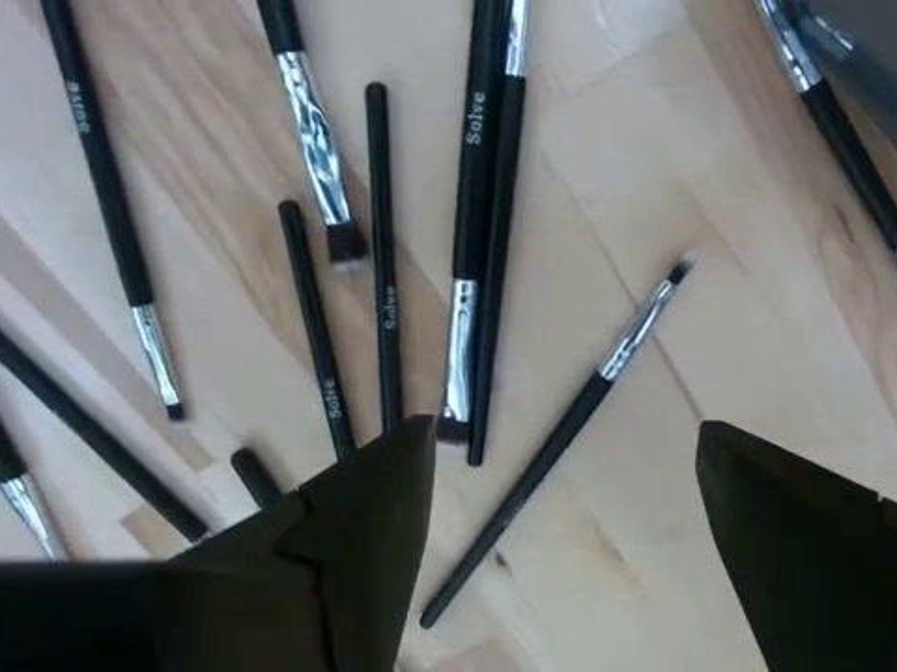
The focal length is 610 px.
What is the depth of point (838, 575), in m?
0.067
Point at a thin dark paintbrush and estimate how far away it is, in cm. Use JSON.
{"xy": [583, 404], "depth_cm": 17.0}
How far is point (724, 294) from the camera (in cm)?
15.9
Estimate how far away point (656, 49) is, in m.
0.141
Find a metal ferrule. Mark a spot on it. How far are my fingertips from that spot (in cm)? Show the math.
Where the fingertips would meet: pixel (571, 441), depth ≈ 10.9 cm
Metal ferrule: pixel (318, 148), depth ≈ 15.1 cm
Ahead = object depth − fingertip depth = 15.1 − 10.9 = 4.2 cm
Right of the fingertips ≈ -5.9 cm
Down from the fingertips ≈ -6.6 cm
Total distance = √(ahead² + right² + down²) = √(4.2² + (-5.9)² + (-6.6)²) = 9.8 cm
